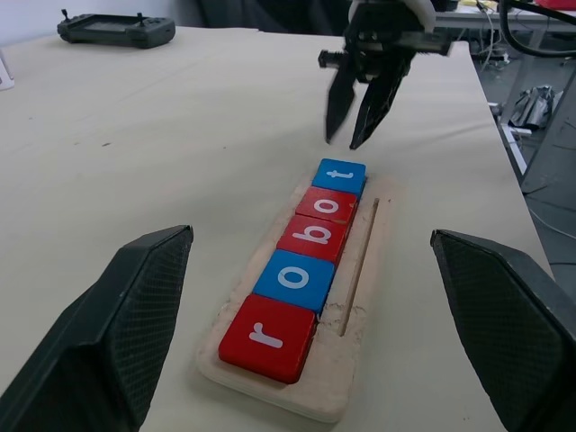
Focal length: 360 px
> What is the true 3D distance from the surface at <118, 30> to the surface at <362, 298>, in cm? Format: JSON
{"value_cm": 66.2}
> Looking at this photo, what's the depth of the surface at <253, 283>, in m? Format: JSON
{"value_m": 0.183}
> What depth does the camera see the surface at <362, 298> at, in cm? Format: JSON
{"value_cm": 17.9}
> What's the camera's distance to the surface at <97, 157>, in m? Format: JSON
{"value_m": 0.309}
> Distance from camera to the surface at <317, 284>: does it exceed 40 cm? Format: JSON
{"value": false}
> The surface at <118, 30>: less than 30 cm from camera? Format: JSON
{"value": false}
